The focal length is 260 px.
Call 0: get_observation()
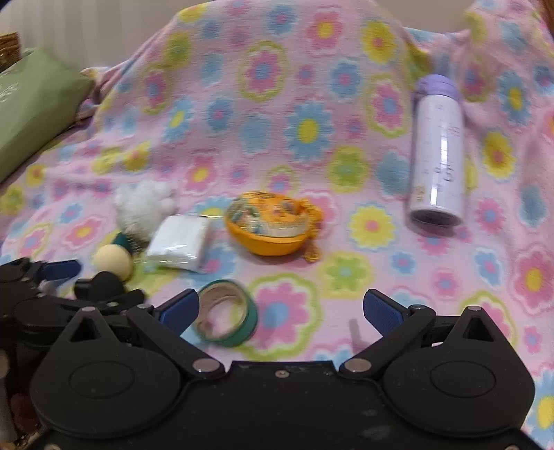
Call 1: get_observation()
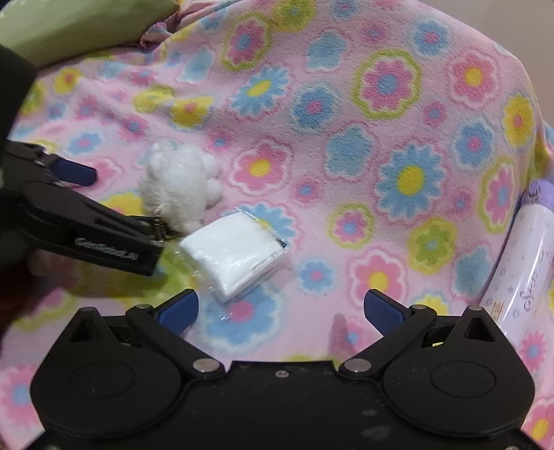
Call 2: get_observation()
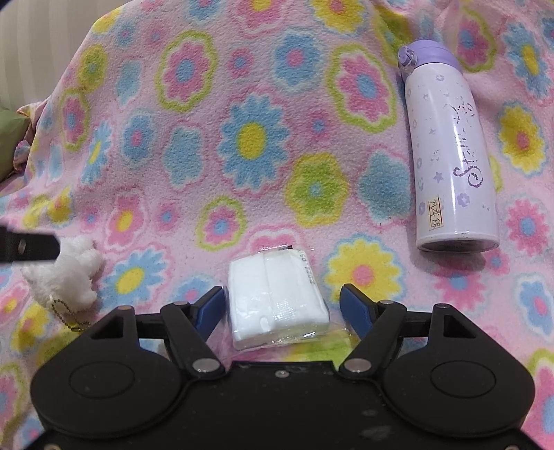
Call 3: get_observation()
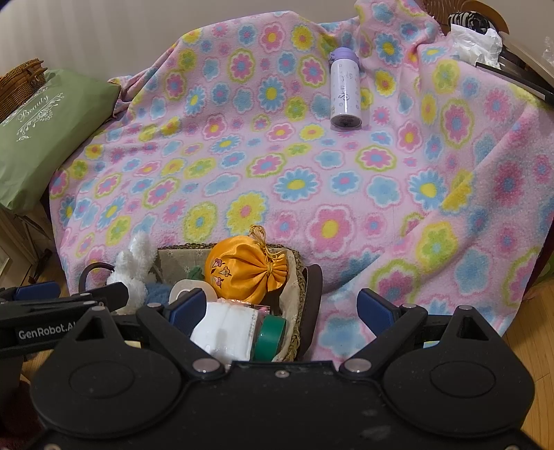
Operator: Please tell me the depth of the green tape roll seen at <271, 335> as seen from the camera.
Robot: Somewhere near 8.1 inches.
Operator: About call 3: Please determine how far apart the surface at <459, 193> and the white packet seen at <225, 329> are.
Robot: I get 10.6 inches.
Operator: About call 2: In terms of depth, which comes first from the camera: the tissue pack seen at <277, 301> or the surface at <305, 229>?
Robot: The tissue pack seen at <277, 301> is nearer.
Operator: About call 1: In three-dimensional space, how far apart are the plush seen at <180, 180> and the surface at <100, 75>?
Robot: Approximately 11.2 inches.
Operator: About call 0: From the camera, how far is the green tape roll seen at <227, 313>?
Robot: It's roughly 7.6 inches from the lens.
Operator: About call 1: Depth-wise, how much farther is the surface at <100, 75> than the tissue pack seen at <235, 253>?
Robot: 3.7 inches farther.
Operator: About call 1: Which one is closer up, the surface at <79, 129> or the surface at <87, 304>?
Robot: The surface at <87, 304> is nearer the lens.
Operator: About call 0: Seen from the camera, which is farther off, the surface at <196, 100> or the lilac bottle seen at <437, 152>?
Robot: I'd go with the surface at <196, 100>.
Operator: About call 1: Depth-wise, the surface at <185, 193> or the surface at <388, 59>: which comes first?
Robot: the surface at <185, 193>
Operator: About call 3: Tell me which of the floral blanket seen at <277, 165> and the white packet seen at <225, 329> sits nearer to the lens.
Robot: The white packet.
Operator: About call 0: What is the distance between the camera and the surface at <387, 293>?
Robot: Estimated at 7.9 inches.
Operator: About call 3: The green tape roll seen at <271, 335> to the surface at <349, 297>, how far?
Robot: I get 4.4 inches.
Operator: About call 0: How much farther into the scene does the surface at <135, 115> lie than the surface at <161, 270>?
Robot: 4.9 inches farther.
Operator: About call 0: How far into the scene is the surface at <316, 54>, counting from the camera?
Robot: Its depth is about 10.5 inches.
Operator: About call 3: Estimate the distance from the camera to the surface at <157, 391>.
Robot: It's about 1.6 inches away.
